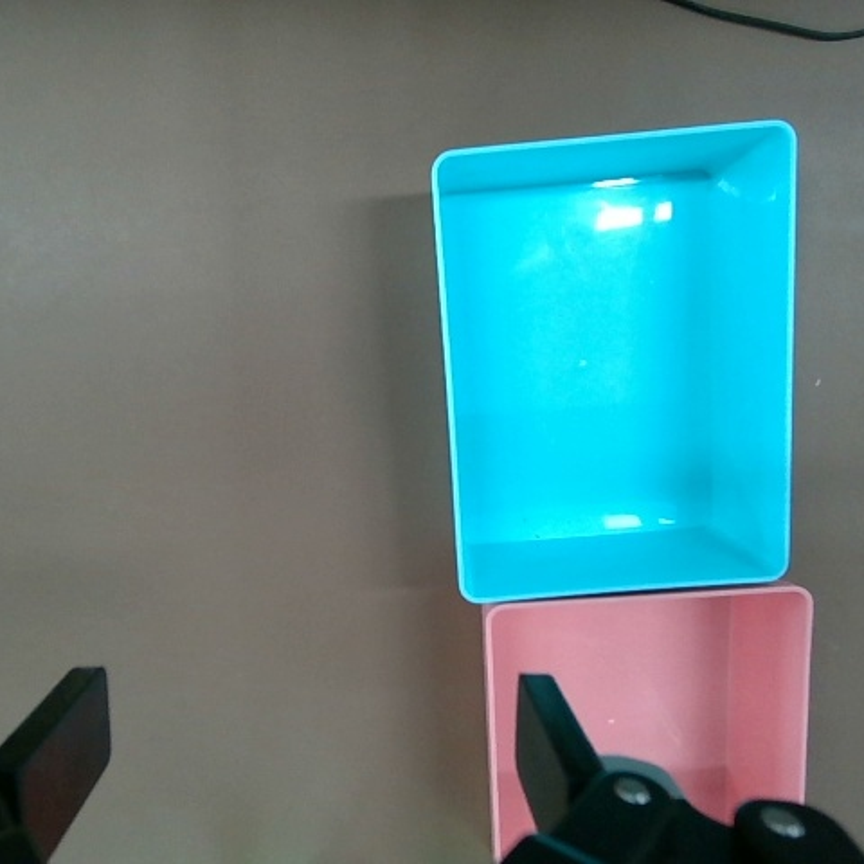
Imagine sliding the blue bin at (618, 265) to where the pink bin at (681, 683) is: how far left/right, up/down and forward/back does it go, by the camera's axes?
Right 7.9cm / down 36.3cm / forward 5.7cm.
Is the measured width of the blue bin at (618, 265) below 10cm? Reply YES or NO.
NO.
